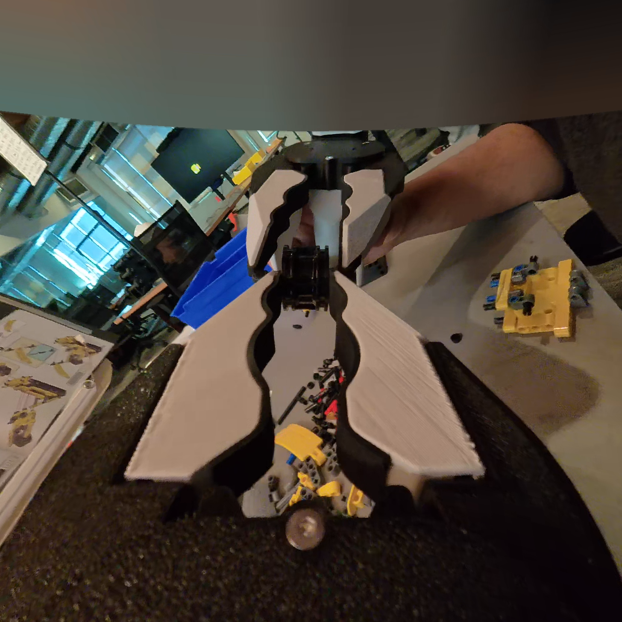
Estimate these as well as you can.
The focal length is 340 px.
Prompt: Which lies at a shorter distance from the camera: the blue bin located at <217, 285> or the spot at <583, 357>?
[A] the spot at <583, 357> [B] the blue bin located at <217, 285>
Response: [A]

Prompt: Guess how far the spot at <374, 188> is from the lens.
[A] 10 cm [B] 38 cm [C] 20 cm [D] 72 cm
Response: [C]

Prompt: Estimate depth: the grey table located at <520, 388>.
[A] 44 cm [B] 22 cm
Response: [B]

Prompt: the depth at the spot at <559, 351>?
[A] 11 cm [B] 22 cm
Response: [B]

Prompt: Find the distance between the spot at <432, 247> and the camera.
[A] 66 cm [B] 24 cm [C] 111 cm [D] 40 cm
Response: [D]

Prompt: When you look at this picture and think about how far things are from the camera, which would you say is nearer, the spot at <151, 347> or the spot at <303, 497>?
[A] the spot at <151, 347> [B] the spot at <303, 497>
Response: [B]

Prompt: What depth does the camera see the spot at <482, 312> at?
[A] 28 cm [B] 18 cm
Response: [A]

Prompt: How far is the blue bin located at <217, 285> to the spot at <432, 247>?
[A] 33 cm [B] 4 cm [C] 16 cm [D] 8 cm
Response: [A]

